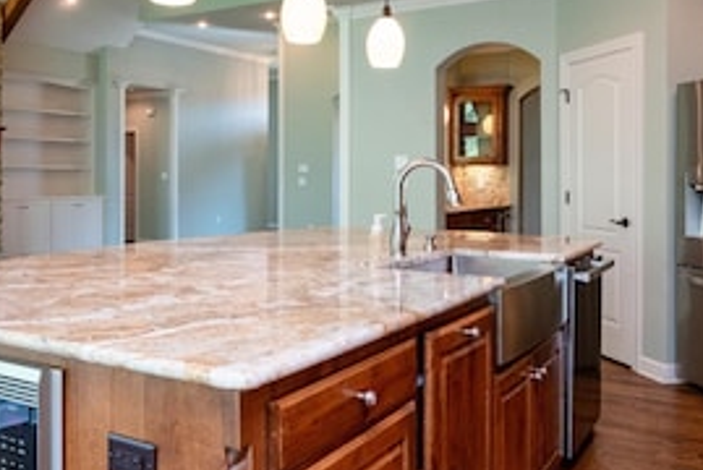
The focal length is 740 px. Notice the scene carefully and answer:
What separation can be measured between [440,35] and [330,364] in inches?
191

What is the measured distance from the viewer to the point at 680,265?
171 inches

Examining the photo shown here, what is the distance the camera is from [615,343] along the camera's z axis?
16.1 feet

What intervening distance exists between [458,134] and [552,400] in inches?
199

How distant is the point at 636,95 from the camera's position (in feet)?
15.0

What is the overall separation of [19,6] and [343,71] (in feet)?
13.6

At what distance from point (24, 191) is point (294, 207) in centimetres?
362

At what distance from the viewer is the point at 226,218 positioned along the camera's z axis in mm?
11435

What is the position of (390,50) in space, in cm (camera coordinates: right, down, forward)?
(17, -84, 329)

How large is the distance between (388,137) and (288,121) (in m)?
1.58

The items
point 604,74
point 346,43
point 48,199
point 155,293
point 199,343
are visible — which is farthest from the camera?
point 48,199

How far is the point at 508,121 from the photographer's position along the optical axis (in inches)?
315

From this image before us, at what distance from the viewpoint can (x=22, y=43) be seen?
842 cm

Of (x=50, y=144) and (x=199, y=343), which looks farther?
(x=50, y=144)

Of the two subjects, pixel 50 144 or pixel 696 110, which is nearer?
pixel 696 110

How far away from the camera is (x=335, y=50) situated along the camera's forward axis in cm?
725

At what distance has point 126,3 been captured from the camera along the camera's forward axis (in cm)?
885

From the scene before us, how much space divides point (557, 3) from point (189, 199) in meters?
6.77

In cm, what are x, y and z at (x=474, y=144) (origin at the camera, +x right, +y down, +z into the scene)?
(126, -97, 779)

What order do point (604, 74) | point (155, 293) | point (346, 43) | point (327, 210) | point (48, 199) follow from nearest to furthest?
point (155, 293) → point (604, 74) → point (346, 43) → point (327, 210) → point (48, 199)

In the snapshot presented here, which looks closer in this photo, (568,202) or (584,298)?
(584,298)

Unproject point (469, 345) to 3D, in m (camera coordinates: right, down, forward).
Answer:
(0.30, 0.28, 2.00)

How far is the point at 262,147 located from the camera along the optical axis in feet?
39.8
